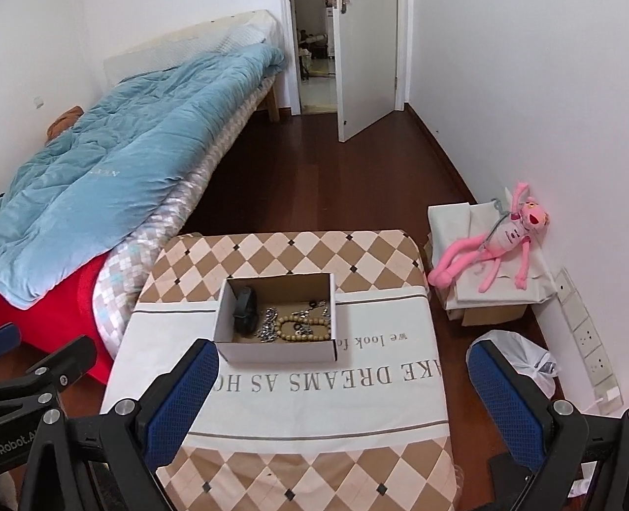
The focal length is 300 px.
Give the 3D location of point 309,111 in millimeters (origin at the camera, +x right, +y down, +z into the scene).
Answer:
(-62, -1242, 2414)

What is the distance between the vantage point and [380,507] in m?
0.286

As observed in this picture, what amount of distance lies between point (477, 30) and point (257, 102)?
3.923ft

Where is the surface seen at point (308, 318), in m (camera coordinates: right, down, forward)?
(-0.011, 0.104, 0.499)

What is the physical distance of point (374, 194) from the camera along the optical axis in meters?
1.485

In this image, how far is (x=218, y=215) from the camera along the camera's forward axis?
4.891 ft

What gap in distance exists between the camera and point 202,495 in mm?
308

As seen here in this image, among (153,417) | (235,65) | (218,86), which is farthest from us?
(235,65)

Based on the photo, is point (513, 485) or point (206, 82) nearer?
point (513, 485)

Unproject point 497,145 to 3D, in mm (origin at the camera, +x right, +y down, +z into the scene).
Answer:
(702, -433, 969)

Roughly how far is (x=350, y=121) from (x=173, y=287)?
1.670 m

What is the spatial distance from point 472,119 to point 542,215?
0.676 metres

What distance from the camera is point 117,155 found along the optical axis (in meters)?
0.681

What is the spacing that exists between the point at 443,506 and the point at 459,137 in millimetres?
1531

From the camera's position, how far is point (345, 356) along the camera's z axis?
452 millimetres

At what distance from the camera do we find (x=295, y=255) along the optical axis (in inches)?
24.10

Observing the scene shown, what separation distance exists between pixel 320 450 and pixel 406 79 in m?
2.506

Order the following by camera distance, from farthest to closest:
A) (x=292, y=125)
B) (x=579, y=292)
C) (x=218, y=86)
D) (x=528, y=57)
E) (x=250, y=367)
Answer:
(x=292, y=125) → (x=218, y=86) → (x=528, y=57) → (x=579, y=292) → (x=250, y=367)

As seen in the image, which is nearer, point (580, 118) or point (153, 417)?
point (153, 417)

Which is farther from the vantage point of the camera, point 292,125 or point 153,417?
point 292,125

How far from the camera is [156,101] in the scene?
144.3 cm

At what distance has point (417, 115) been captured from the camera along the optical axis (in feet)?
6.578

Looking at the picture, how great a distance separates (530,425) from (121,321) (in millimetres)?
694
